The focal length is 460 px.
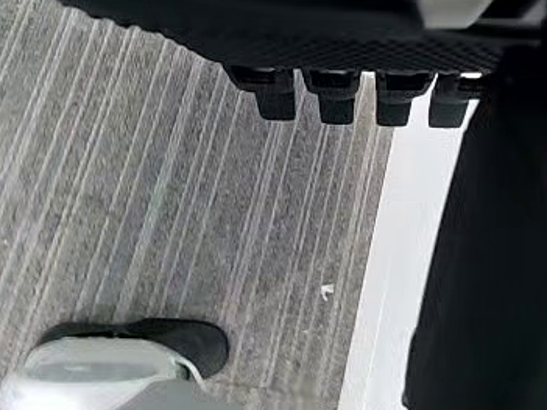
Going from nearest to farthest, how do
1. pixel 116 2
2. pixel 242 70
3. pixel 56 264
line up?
pixel 116 2 → pixel 242 70 → pixel 56 264

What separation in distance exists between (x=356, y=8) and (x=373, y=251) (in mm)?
578

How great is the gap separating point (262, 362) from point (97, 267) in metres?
0.23

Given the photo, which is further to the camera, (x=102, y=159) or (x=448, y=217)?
(x=102, y=159)

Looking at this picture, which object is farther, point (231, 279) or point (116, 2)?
point (231, 279)

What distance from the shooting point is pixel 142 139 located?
2.020 feet

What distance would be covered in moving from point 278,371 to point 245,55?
1.897 feet

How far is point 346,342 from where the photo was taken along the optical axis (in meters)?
0.62

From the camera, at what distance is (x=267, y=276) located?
61.8cm

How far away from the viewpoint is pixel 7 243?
594mm

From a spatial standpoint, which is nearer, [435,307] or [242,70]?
[435,307]

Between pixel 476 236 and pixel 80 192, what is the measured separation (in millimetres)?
600

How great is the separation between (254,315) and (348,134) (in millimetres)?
269

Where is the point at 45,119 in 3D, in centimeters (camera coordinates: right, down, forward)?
(-26.2, -10.3, 60.8)

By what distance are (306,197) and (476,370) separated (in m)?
0.57

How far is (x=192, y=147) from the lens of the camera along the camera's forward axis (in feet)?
2.04

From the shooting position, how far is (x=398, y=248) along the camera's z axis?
0.52 metres

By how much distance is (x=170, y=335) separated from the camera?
1.846 feet

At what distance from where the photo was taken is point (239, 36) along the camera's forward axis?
2.65 inches

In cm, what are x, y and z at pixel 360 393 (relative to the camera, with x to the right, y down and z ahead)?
(10.1, 21.5, 54.1)

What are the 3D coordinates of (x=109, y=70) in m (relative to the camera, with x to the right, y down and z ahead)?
(-0.198, -0.167, 0.620)

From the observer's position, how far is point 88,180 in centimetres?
60.6

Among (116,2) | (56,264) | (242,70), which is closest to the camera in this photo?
(116,2)
